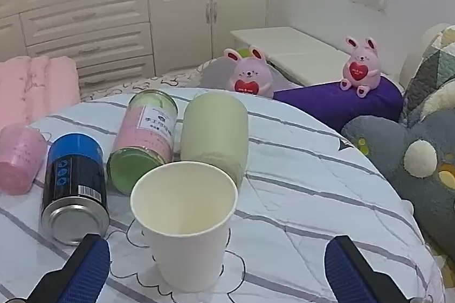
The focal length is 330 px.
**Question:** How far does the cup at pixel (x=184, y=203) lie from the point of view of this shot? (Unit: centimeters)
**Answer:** The camera is 25.6 centimeters from the cup at pixel (x=184, y=203).

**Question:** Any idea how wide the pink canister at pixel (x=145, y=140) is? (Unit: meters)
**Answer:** About 0.062 meters, judging by the image.

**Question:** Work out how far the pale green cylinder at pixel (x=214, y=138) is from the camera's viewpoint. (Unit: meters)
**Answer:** Roughly 0.331 meters from the viewpoint.

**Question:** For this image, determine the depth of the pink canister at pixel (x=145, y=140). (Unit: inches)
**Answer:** Roughly 12.9 inches.

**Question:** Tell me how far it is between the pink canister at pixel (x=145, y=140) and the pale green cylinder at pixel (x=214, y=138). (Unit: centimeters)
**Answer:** I'd say 6.9 centimeters.

